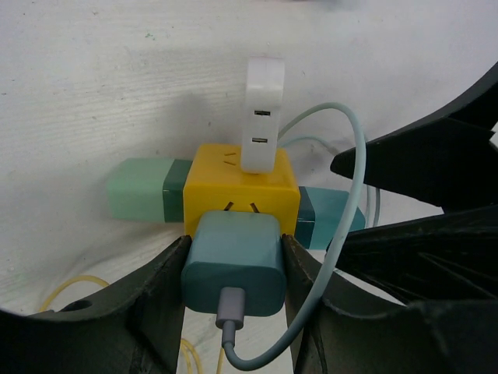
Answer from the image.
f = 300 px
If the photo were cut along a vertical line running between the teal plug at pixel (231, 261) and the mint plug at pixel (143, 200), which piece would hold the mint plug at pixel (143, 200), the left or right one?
left
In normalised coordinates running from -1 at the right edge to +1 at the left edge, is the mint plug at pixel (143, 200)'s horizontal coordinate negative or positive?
positive
